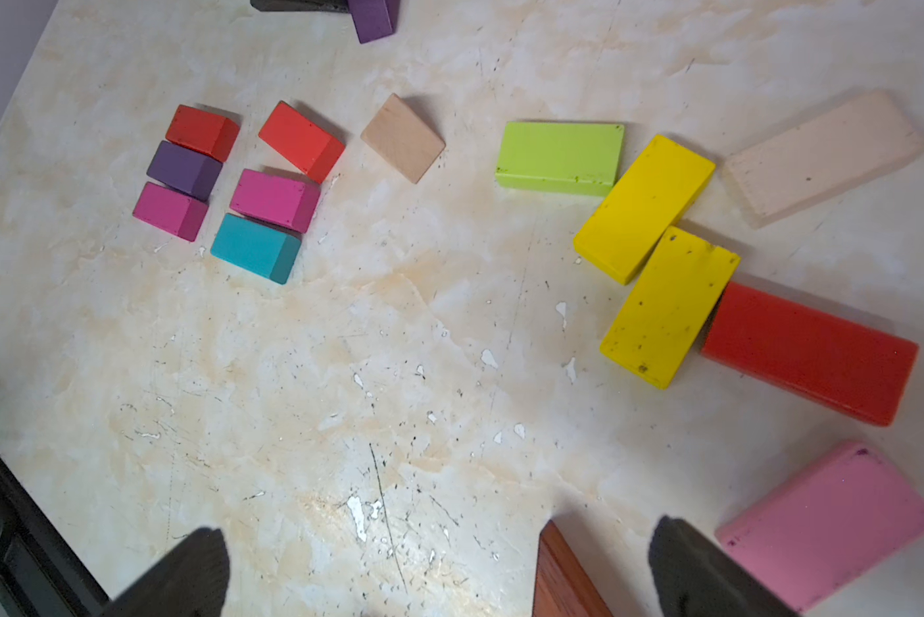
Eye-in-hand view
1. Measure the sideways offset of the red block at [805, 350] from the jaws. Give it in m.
0.139 to the right
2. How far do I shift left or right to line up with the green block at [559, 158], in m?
0.060 to the right
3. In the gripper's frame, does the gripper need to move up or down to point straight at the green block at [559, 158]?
up
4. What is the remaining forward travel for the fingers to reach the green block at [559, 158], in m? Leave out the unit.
0.166
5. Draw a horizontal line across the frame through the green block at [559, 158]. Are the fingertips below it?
yes
